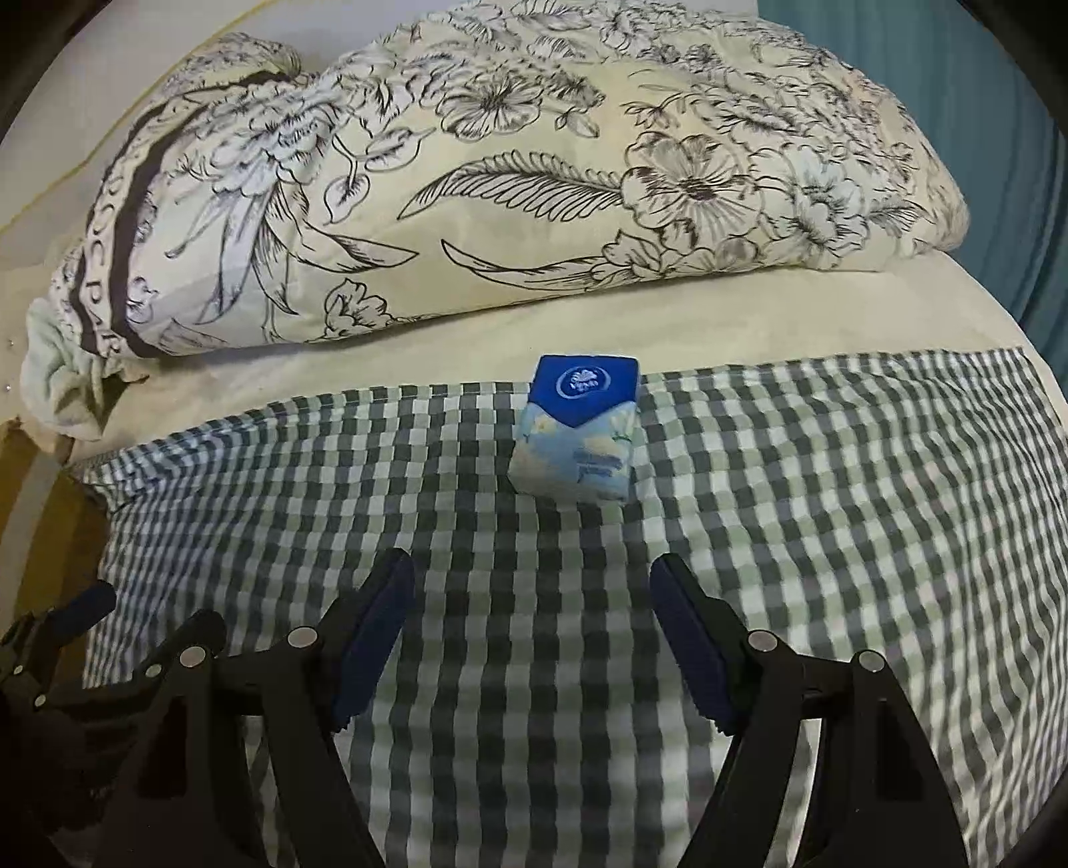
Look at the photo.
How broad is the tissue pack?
5.3 centimeters
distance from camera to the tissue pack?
18.7 centimeters
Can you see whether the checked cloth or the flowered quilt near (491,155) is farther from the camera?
the flowered quilt
